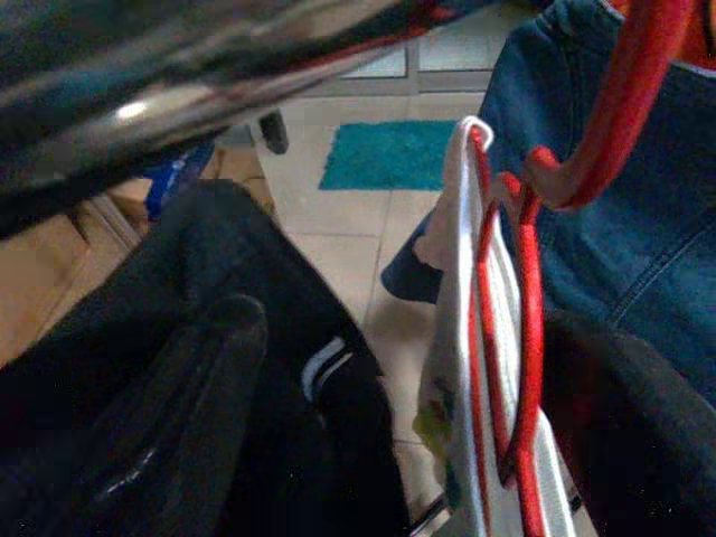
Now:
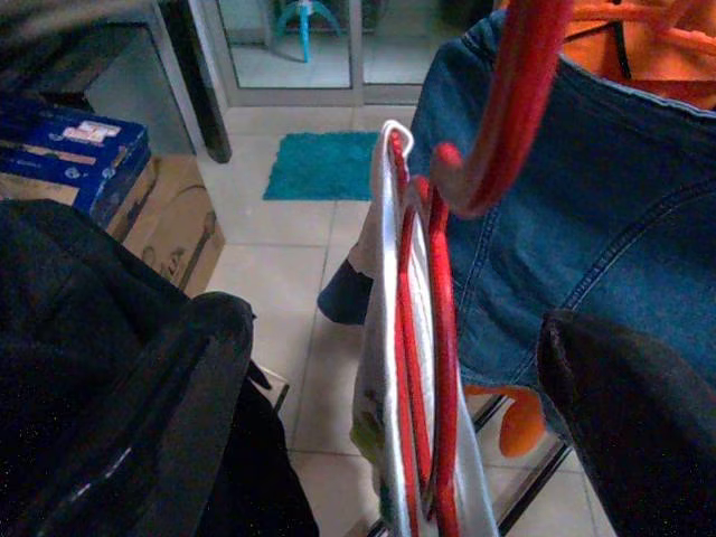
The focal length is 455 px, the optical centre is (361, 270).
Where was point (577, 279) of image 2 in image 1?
[644, 265]
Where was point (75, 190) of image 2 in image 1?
[149, 182]
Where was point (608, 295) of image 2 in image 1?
[676, 284]
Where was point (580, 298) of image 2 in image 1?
[645, 285]
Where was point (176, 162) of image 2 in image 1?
[239, 154]
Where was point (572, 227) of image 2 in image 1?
[640, 212]
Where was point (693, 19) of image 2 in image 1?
out of view
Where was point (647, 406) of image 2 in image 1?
on the gripper
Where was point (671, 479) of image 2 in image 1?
on the gripper
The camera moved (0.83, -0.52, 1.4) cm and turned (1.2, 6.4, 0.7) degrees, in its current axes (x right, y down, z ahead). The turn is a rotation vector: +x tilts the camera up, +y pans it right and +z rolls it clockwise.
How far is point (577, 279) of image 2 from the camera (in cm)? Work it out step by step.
In image 1: (644, 265)
Lens distortion: small
Without the rotation = (644, 265) rotated by (-1.2, -6.4, -0.7) degrees = (578, 272)
Shift in y = 272 − 279 = -7 px, too small to triangulate
Estimated depth ≈ 31.1 cm
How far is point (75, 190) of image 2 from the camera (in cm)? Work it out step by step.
In image 1: (149, 182)
Lens distortion: small
Without the rotation = (149, 182) rotated by (-1.2, -6.4, -0.7) degrees = (83, 190)
Shift in x = 83 − 75 = 8 px, too small to triangulate
Estimated depth ≈ 74.6 cm
